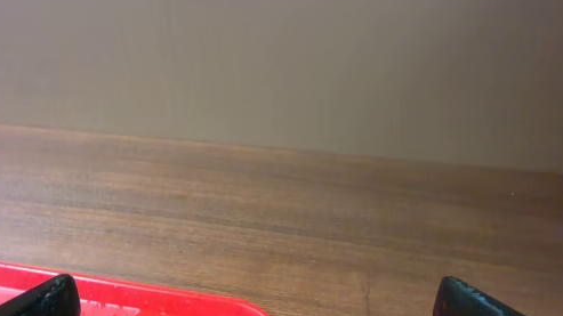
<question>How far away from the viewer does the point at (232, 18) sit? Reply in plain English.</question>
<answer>The camera is separated from the point at (232, 18) by 55cm.</answer>
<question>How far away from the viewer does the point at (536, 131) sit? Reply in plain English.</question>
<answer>The camera is separated from the point at (536, 131) by 59cm.</answer>
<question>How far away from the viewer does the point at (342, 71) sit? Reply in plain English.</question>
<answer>The camera is separated from the point at (342, 71) by 57cm.</answer>
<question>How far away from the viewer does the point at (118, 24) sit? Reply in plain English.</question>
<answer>The camera is separated from the point at (118, 24) by 56cm.</answer>
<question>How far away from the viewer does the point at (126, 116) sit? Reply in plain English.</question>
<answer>The camera is separated from the point at (126, 116) by 63cm.</answer>
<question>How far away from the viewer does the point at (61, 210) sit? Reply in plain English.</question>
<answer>The camera is separated from the point at (61, 210) by 42cm.</answer>
